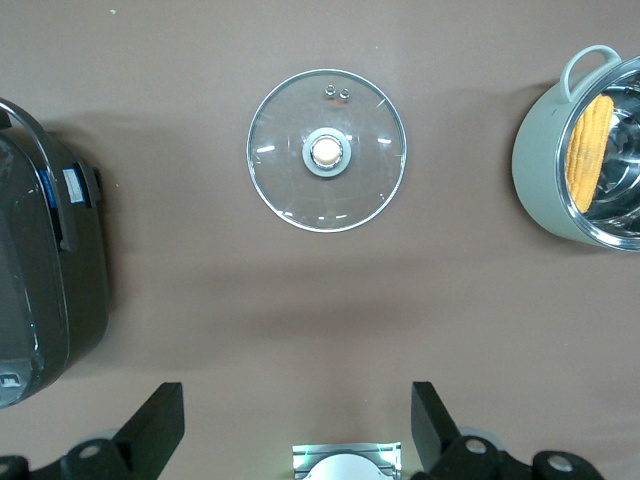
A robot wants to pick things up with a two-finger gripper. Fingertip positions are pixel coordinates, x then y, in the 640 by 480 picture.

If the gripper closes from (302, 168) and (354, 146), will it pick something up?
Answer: Yes

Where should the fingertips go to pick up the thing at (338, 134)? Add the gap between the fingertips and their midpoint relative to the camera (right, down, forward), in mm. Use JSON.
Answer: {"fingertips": [[303, 169], [350, 135]], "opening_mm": 86, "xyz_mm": [5, -136, 580]}

